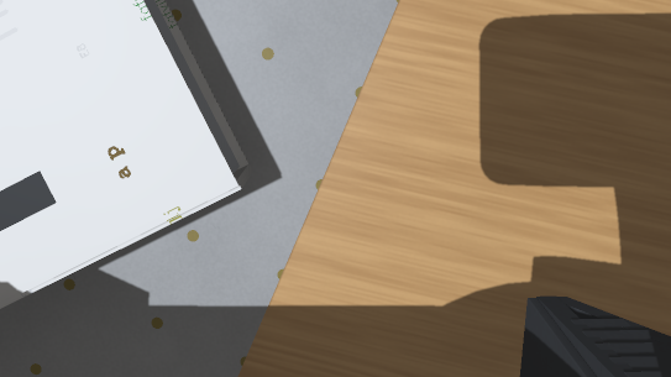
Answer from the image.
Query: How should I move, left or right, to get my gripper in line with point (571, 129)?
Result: Right
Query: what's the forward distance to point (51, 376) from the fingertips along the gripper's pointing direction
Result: 2.9 centimeters
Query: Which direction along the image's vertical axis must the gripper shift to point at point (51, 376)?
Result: Down
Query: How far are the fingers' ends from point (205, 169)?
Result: 3.1 centimeters
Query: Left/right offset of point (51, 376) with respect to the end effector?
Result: 4.6 centimeters left
